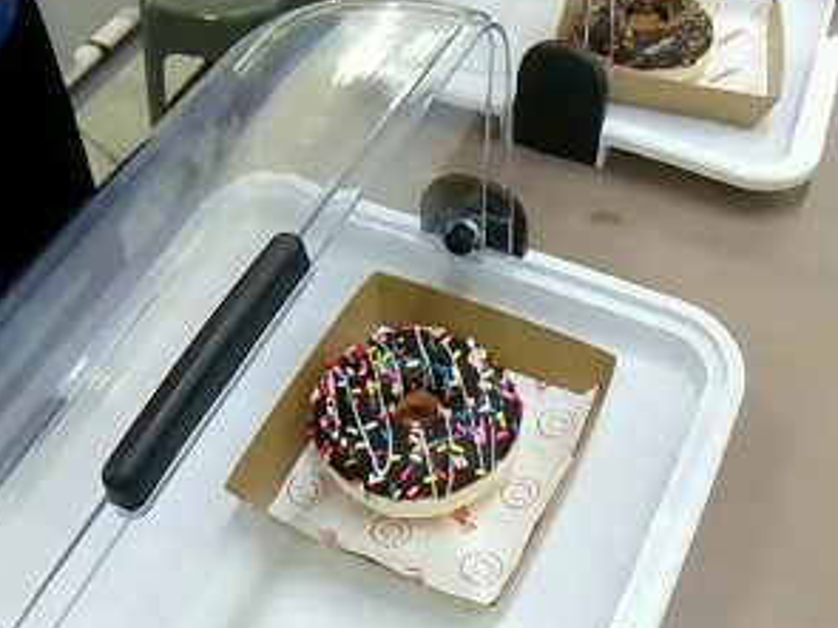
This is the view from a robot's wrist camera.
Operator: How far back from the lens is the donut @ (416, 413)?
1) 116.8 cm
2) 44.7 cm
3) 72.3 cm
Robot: 2
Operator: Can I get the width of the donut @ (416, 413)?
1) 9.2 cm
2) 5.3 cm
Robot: 1
